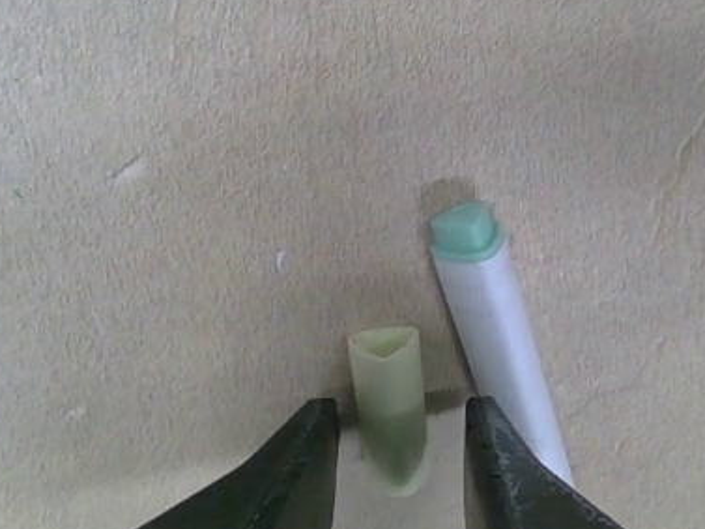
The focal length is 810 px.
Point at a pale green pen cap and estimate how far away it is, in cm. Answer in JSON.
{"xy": [391, 414], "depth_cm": 14.9}
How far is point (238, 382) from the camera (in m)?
0.146
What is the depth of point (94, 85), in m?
0.122
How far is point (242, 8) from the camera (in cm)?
12.3
